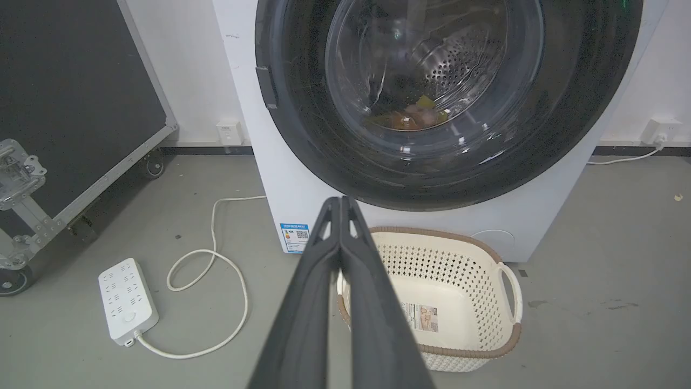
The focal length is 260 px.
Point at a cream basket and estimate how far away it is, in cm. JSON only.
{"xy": [445, 268], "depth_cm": 60.1}
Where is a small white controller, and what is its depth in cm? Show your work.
Location: (128, 304)
Edge pixels: (105, 311), (150, 294)
Size in pixels = √((150 − 105)² + (311 − 294)²) = 48 px
Real size ≈ 10.9 cm
Distance from the camera = focal length × real size ÷ size in pixels = 260 × 10.9 ÷ 48 = 59.0 cm
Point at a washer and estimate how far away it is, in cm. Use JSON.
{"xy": [428, 106], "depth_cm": 45.0}
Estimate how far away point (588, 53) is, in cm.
31.8
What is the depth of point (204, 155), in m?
1.22
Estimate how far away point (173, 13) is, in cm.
86.2
